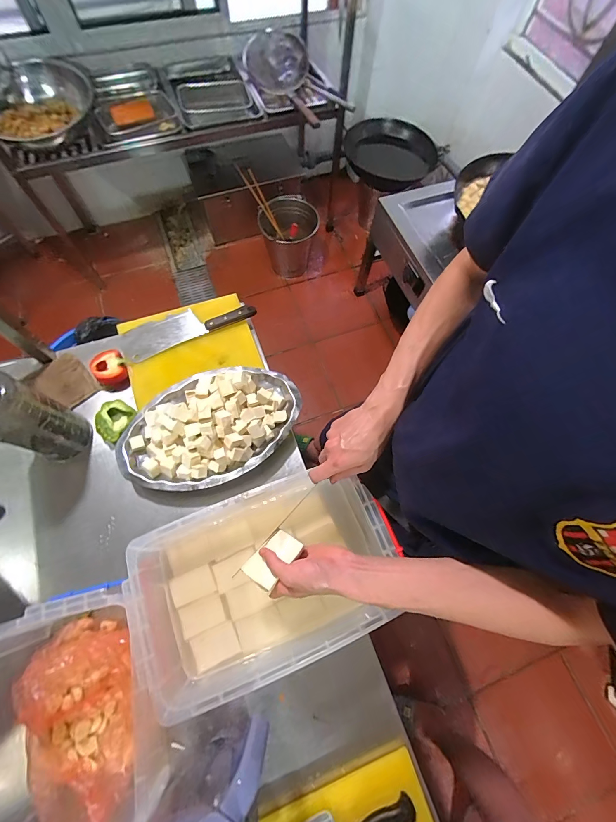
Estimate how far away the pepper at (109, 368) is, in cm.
74.8
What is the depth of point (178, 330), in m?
0.775
